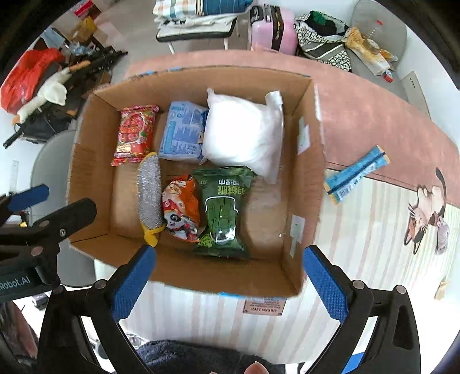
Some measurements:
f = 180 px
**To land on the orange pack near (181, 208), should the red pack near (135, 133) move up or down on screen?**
Down

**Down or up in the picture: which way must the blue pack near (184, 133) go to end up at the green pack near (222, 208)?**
Down

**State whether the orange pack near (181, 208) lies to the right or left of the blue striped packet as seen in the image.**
Left

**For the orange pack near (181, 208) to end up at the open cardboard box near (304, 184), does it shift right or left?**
Right

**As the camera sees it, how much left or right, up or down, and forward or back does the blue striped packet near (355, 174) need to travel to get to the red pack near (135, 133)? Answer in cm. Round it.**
36 centimetres left; 7 centimetres up; 2 centimetres forward

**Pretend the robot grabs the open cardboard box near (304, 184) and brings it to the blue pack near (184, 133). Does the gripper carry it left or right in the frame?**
Left

